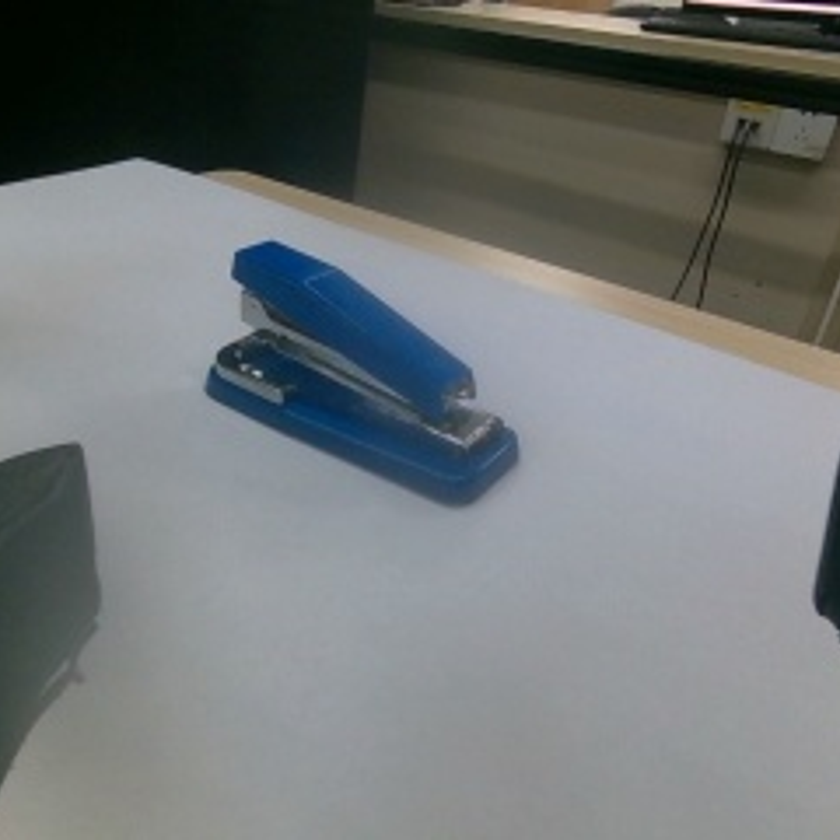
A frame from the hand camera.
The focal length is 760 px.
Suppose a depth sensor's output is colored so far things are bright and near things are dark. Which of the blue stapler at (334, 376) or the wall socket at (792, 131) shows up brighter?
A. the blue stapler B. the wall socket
B.
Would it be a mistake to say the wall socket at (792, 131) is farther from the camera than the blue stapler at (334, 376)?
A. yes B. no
B.
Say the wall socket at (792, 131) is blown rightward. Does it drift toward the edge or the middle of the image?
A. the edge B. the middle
A.
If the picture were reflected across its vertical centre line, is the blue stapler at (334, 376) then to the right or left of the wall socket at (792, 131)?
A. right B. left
A.
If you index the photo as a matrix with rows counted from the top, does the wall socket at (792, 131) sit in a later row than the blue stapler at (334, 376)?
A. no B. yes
A.
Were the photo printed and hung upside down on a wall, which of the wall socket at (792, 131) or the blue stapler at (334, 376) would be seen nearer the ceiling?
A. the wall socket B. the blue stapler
B.
